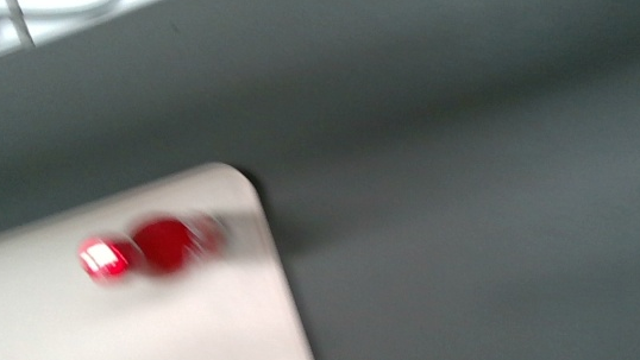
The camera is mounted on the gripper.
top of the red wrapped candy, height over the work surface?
0.142 metres
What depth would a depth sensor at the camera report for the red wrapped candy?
0.343 metres
